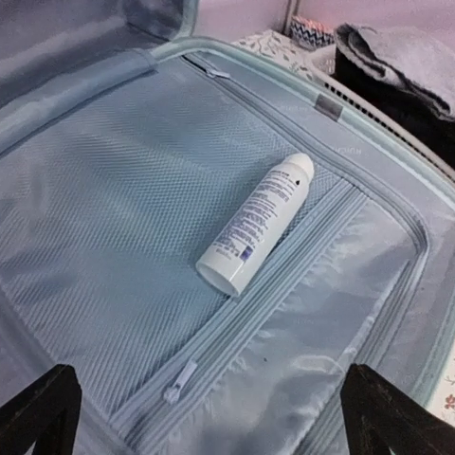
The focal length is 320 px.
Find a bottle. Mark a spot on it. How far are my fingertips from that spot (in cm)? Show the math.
Where the fingertips would meet: pixel (211, 386), depth ~ 9.4 cm
Bottle: pixel (259, 219), depth ~ 26.0 cm
Forward = object depth - fingertip depth = 26.0 - 9.4 = 16.6 cm
Right of the fingertips ~ 3.9 cm
Down from the fingertips ~ -5.5 cm
Distance = sqrt(forward**2 + right**2 + down**2) = sqrt(16.6**2 + 3.9**2 + (-5.5)**2) = 17.9 cm
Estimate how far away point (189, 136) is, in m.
0.321
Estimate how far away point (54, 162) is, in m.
0.275
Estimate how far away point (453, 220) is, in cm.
26.2
